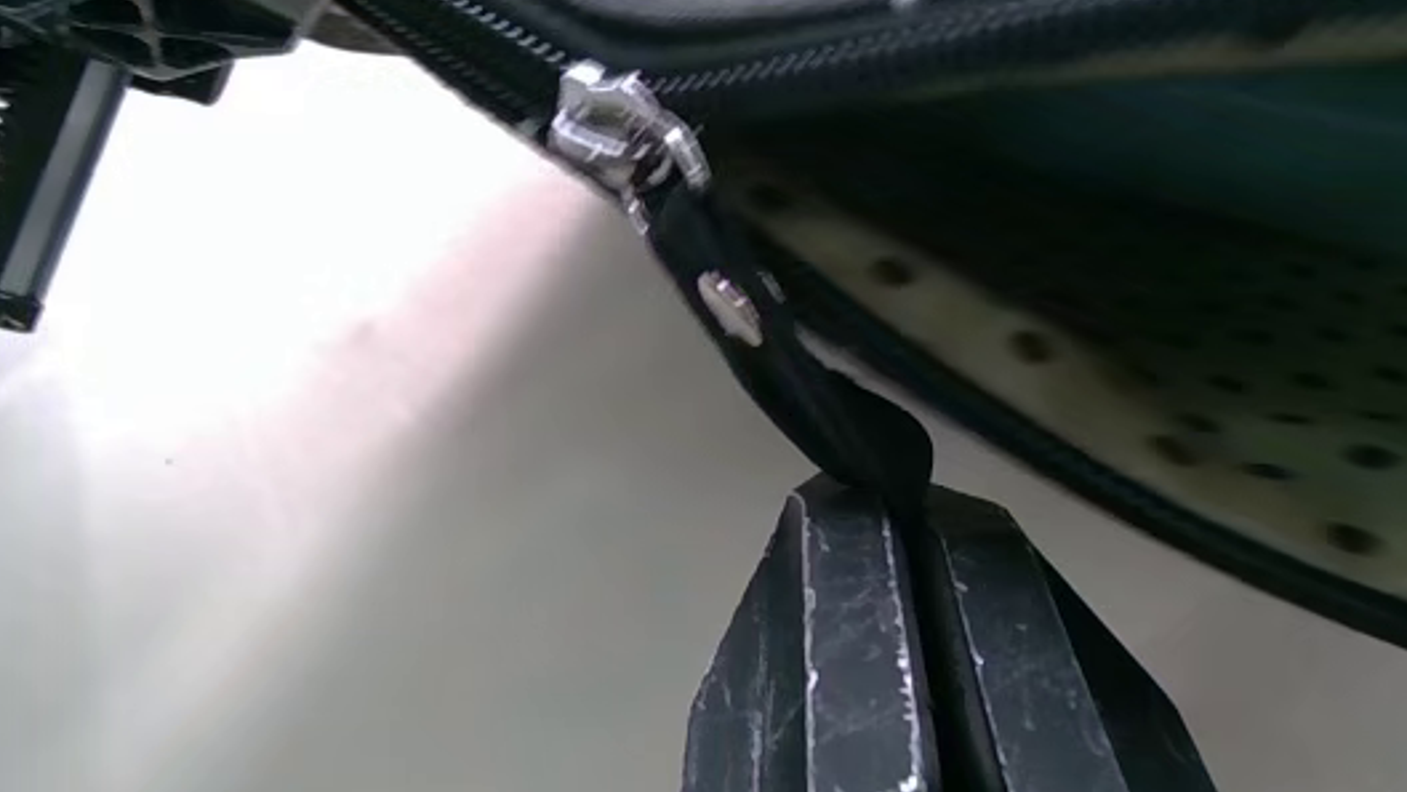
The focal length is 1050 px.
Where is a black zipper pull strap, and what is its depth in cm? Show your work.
Pixel: (611, 129)
Edges: (569, 73), (918, 511)
Size in pixels = √((918 − 569)² + (511 − 73)²) = 560 px
Actual size ≈ 4.6 cm
Distance = focal length × actual size / size in pixels = 1050 × 4.6 / 560 = 8.6 cm
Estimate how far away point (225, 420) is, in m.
0.202
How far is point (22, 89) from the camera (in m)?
0.135
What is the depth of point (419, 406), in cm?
18.5
